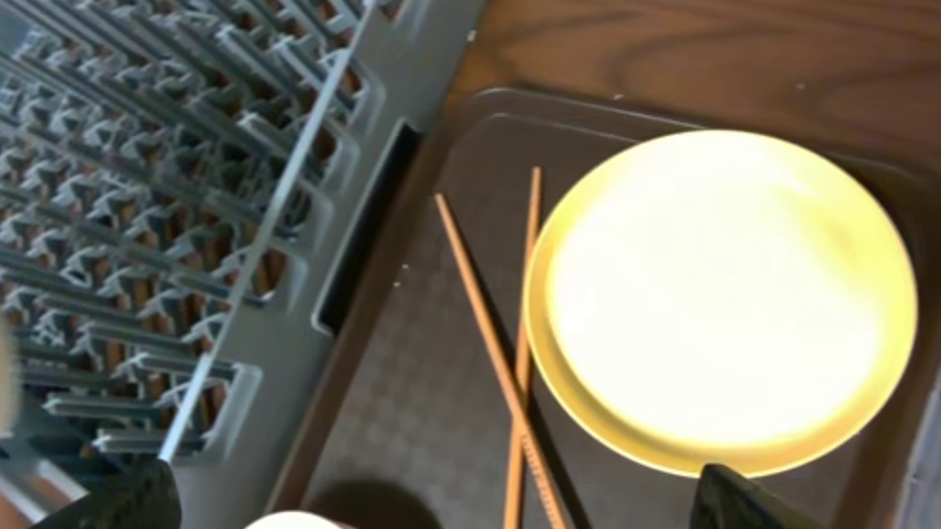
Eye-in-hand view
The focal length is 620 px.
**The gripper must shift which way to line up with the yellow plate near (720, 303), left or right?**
right

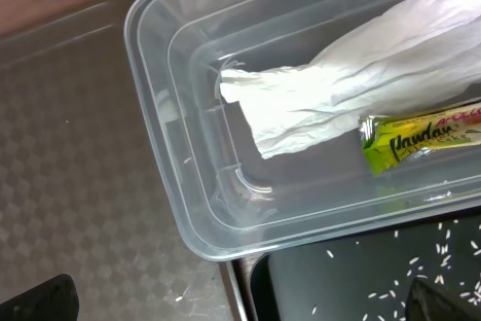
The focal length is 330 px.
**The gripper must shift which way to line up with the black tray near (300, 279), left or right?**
right

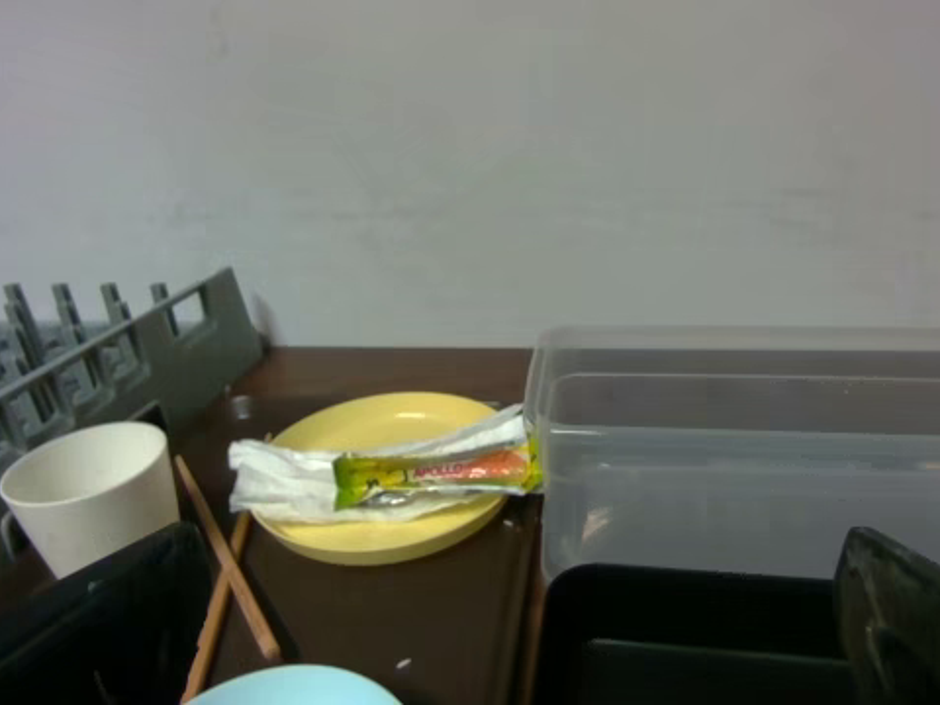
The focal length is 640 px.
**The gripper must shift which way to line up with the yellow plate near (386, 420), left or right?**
left

